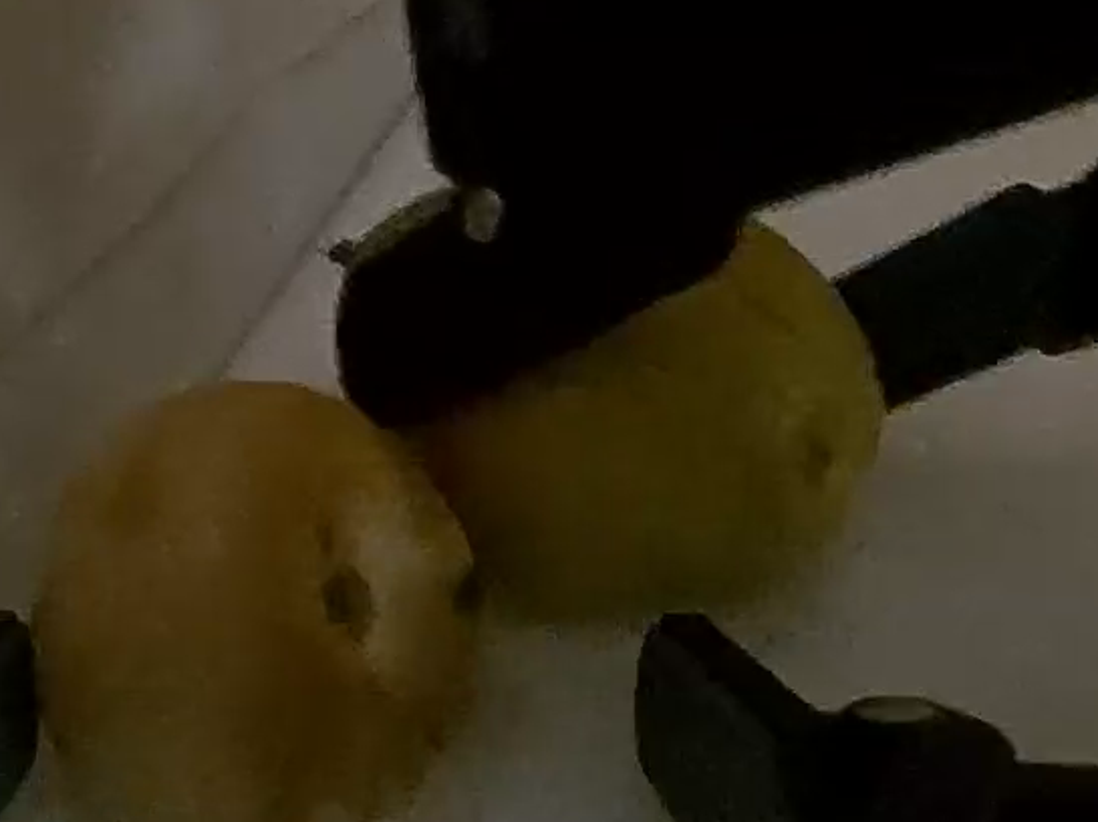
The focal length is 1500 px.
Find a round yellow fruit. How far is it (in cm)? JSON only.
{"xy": [258, 595], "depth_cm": 13.4}
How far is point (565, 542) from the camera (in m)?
0.163
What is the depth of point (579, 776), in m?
0.163
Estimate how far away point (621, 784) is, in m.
0.161
